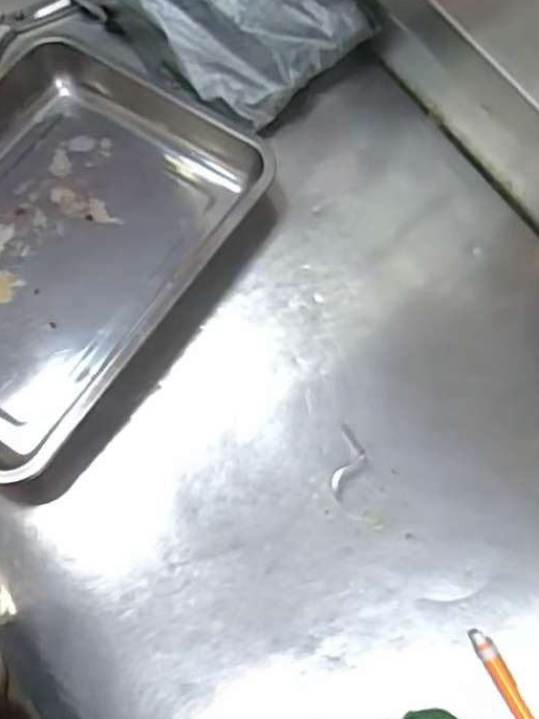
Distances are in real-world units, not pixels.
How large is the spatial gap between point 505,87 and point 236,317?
0.966 ft

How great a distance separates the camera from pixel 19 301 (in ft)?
2.022

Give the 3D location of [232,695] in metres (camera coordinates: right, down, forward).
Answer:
(-0.029, 0.261, 0.494)

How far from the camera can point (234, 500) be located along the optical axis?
55.8cm

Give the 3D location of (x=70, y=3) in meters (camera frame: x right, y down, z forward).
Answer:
(-0.210, -0.372, 0.736)

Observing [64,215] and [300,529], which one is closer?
[300,529]

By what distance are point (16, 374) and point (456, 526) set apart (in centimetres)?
40.3

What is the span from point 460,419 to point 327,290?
16.9 cm

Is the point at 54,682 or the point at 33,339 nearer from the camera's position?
the point at 54,682

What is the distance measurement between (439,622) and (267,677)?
0.472 feet

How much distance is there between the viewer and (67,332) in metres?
0.602

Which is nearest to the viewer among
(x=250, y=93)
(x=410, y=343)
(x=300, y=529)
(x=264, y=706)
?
(x=264, y=706)

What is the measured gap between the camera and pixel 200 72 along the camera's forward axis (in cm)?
66.7

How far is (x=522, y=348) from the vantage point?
586mm

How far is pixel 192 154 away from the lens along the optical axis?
26.16 inches

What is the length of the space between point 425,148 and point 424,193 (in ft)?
0.192

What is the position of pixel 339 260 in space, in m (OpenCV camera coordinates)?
(0.065, -0.091, 0.637)

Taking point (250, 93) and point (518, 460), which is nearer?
point (518, 460)

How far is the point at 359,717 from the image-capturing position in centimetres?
48.8

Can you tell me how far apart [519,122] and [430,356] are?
0.208 metres

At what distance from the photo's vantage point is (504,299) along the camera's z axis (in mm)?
605

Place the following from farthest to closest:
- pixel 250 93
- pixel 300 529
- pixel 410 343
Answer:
pixel 250 93
pixel 410 343
pixel 300 529

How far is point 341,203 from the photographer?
2.169ft
